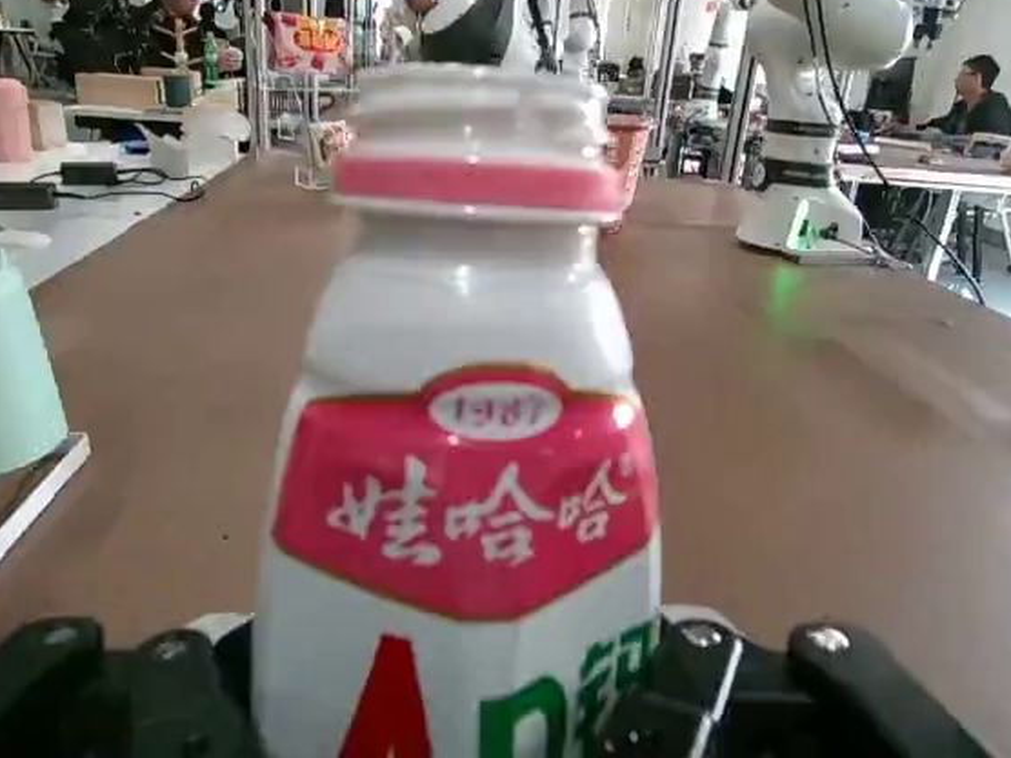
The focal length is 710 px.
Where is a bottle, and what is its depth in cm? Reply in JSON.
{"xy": [457, 506], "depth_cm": 7.6}
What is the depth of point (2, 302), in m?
0.297
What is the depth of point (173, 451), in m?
0.469
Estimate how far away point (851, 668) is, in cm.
9.2
